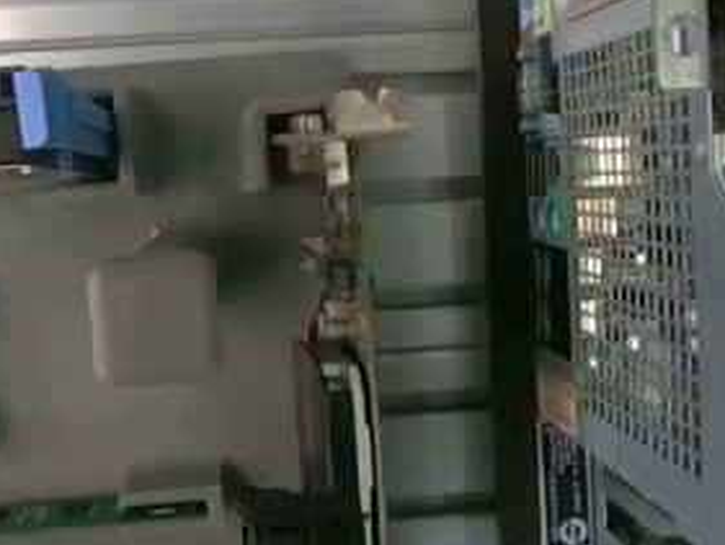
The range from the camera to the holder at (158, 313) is 23 centimetres.
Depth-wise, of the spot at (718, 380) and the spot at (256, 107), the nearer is the spot at (718, 380).
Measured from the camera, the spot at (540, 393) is 37 centimetres away.
